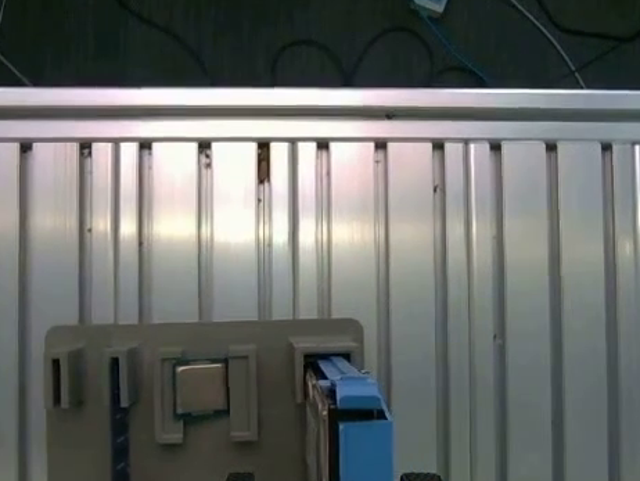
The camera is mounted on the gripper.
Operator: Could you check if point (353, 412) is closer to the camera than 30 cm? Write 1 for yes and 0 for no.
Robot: 1
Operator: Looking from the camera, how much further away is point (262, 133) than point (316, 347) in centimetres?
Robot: 5.2 cm
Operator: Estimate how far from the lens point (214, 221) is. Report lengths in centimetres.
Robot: 36.8 cm
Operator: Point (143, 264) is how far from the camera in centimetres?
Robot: 36.5 cm
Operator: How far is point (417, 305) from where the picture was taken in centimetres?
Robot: 37.4 cm
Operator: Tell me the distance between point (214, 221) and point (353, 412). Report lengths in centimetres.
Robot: 19.8 cm
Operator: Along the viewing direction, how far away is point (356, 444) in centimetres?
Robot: 20.4 cm
